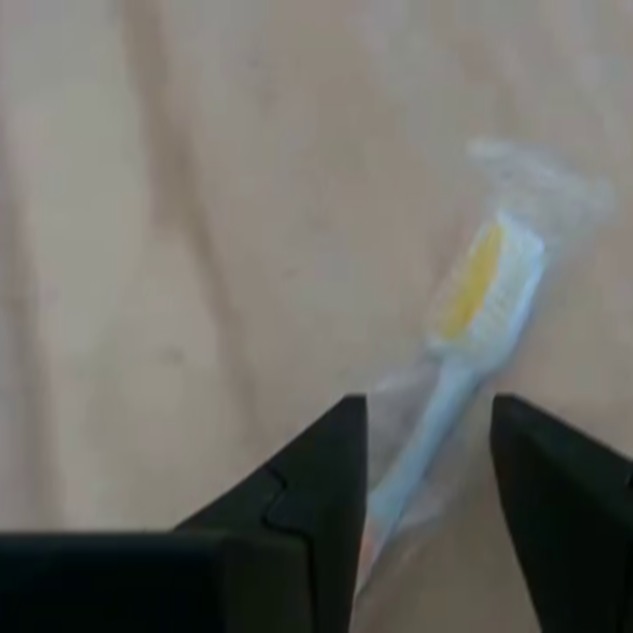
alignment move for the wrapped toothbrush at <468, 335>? Slide 1.0 cm to the right and 0.9 cm up.
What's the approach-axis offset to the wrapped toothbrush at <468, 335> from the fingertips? 1.9 cm.
